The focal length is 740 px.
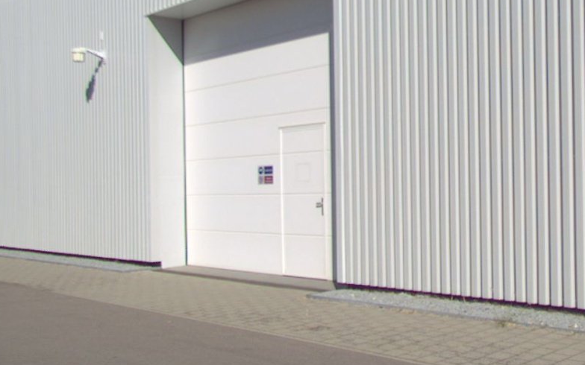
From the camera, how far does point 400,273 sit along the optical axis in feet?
28.8

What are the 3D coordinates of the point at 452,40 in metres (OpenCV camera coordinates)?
(1.78, -1.54, 8.11)

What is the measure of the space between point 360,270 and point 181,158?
224 inches

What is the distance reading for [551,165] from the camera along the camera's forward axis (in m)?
7.11

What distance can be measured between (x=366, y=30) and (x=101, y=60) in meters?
7.39

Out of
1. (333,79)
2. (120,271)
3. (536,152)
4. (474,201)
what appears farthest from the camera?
(120,271)

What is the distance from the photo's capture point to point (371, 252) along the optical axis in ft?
30.2

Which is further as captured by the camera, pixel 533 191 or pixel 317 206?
pixel 317 206

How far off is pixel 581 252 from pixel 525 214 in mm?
732

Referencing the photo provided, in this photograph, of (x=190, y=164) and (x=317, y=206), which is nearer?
(x=317, y=206)

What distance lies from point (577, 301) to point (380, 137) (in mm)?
3209

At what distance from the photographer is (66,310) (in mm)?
9859

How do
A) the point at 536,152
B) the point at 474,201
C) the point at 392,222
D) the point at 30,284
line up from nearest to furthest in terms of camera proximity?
the point at 536,152
the point at 474,201
the point at 392,222
the point at 30,284

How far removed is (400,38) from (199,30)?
5725mm

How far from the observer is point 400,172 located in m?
8.77

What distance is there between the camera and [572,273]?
6893mm

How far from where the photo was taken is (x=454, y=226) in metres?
8.13

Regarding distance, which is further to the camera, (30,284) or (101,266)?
(101,266)

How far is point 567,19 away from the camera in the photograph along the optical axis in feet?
22.8

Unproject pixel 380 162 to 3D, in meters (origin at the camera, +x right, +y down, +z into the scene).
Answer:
(1.08, -0.24, 9.06)

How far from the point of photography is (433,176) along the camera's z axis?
8384mm

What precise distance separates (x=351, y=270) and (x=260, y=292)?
57.7 inches

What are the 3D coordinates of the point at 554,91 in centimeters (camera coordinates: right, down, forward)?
(259, -88, 706)
